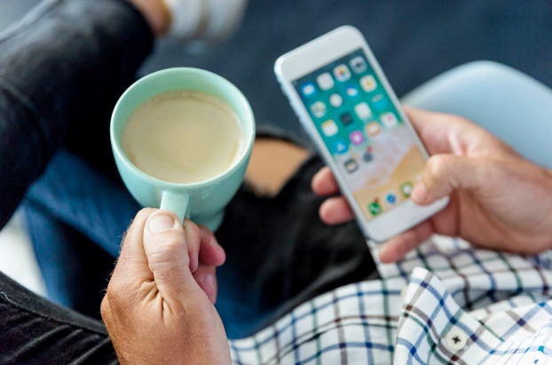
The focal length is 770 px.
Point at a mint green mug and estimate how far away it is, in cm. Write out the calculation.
Location: (176, 194)
Edges: (172, 69), (195, 222)
Size in pixels = √((195 − 172)² + (222 − 69)²) = 155 px
Real size ≈ 9.8 cm
Distance = focal length × real size ÷ size in pixels = 770 × 9.8 ÷ 155 = 48.7 cm
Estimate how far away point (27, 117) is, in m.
0.543
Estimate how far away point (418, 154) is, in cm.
63.3
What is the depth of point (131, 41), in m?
0.618
